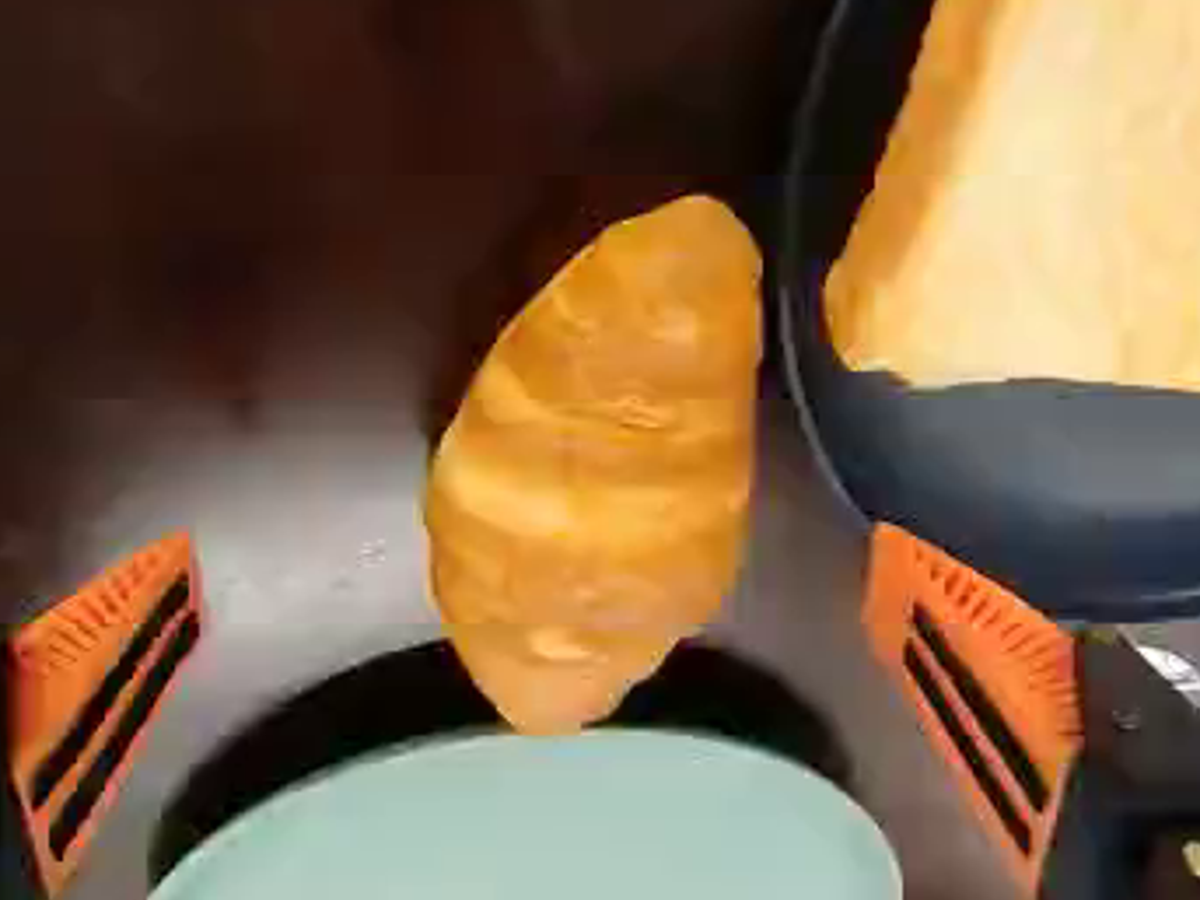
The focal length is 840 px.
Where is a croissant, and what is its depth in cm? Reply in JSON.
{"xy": [606, 464], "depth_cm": 15.8}
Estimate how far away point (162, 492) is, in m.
0.194
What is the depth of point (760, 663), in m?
0.246
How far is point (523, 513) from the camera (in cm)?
16.1
